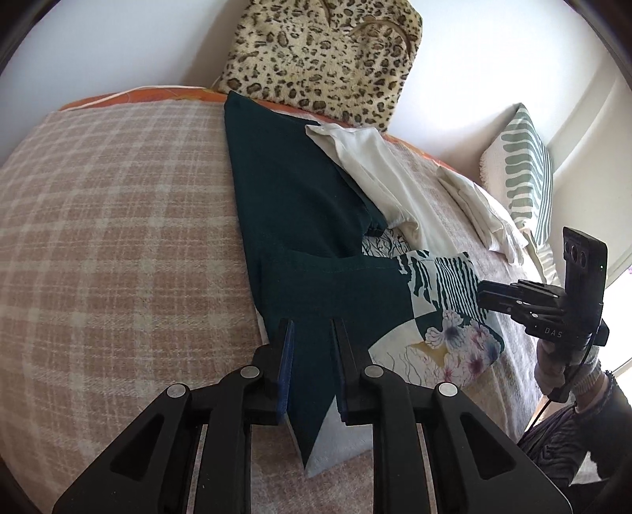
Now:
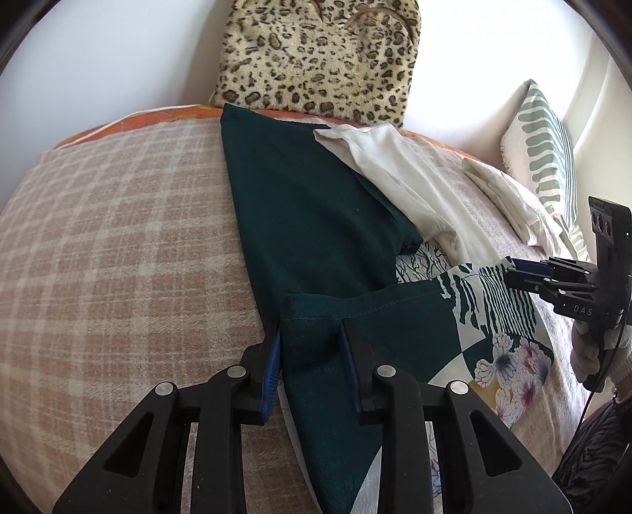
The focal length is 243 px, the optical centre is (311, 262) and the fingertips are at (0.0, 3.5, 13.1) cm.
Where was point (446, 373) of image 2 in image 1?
[399, 332]
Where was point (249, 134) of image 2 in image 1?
[249, 121]
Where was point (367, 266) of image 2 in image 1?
[339, 239]
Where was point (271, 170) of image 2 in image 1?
[266, 155]
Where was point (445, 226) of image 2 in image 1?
[408, 217]
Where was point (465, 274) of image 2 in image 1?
[422, 258]
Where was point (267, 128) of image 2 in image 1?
[265, 118]
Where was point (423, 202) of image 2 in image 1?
[392, 196]
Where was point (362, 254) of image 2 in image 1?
[335, 229]
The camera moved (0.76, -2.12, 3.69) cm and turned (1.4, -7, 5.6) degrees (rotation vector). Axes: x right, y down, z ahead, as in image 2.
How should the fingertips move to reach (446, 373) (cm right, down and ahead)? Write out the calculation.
Same point in image 1: (399, 332)
Lens distortion: too large to triangulate
Depth by eye ≈ 12.9 cm
Right of the camera ≈ 8.8 cm
Down from the camera ≈ 7.2 cm
From the fingertips = (right, down, depth) - fingertips = (8.8, 7.2, 12.9) - (0.0, 3.5, 13.1) = (8.8, 3.7, -0.2) cm
If I closed now, would that point be between the fingertips? no
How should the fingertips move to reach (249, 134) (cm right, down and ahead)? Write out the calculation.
Same point in image 1: (249, 121)
Lens distortion: too large to triangulate
Depth by eye ≈ 25.2 cm
Right of the camera ≈ -7.2 cm
Down from the camera ≈ -15.1 cm
From the fingertips = (right, down, depth) - fingertips = (-7.2, -15.1, 25.2) - (0.0, 3.5, 13.1) = (-7.2, -18.6, 12.1) cm
If I closed now, would that point be between the fingertips? no
